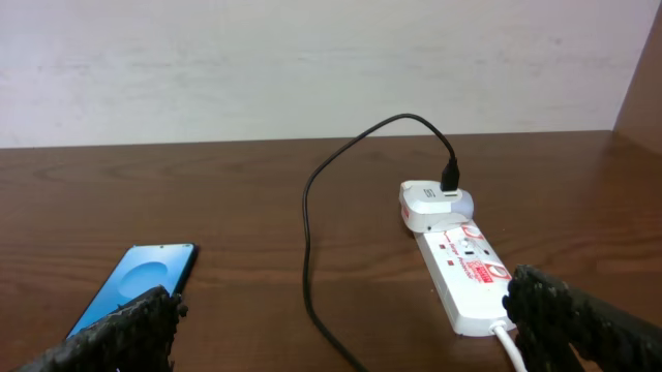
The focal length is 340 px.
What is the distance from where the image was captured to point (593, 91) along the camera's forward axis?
1.947 ft

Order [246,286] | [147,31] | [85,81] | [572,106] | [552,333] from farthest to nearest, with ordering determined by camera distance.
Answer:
1. [572,106]
2. [85,81]
3. [147,31]
4. [246,286]
5. [552,333]

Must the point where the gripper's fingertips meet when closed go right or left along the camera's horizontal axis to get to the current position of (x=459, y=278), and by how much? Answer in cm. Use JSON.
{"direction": "right", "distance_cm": 11.5}

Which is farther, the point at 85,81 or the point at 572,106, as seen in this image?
the point at 572,106

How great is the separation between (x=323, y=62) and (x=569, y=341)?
1.793 feet

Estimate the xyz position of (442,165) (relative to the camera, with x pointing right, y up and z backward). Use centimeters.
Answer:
(17.8, 2.9, -52.4)

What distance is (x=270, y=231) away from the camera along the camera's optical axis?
0.38 m

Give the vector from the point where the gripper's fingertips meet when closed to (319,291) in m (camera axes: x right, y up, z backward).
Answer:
(-0.008, -0.064, -0.215)

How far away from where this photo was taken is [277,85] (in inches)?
22.68

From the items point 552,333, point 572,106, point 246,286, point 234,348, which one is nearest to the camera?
point 552,333

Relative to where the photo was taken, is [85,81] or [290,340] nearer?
[290,340]

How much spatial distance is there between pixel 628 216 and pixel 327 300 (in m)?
0.38

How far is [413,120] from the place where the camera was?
61.7 cm

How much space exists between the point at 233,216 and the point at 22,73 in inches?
18.73

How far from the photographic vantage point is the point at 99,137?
2.018 ft

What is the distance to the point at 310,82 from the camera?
1.884ft

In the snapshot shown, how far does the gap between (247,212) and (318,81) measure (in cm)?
27.7

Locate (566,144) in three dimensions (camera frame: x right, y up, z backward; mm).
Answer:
(416, 71, -580)

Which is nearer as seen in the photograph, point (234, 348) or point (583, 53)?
point (234, 348)

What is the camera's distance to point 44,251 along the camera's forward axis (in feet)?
1.17

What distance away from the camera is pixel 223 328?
0.910ft

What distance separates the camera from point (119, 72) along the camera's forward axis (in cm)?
55.7

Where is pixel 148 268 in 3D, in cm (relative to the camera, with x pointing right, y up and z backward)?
(-17.3, -8.1, -32.1)

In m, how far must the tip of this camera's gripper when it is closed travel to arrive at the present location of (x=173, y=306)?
0.04

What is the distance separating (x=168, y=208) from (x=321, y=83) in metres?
0.32

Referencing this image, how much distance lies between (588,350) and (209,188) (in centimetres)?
45.2

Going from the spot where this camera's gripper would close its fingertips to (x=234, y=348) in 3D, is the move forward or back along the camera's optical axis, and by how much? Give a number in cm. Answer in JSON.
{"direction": "forward", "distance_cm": 16.7}
